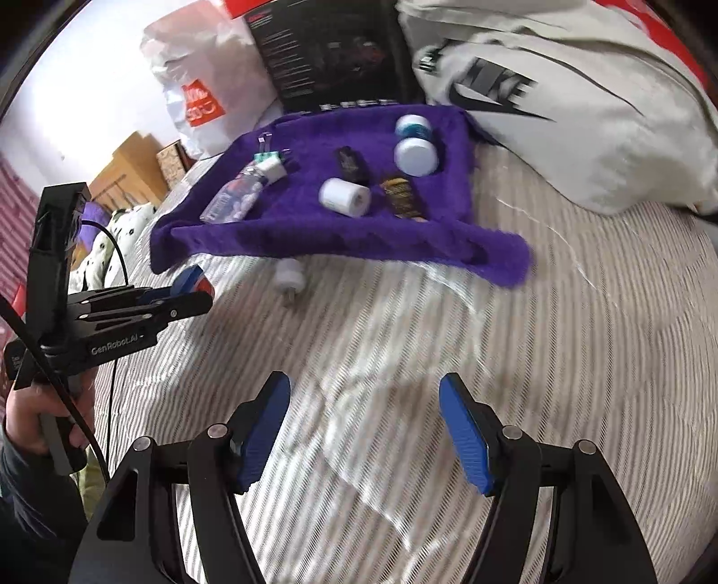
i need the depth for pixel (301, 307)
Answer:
The camera is 20.6 cm from pixel (301, 307).
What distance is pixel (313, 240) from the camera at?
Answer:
I'd estimate 20.6 cm.
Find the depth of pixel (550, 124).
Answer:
The depth is 15.6 cm.
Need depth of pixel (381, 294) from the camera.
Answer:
That's 19.5 cm.
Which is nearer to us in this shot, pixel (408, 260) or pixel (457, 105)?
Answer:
Pixel (408, 260) is closer.
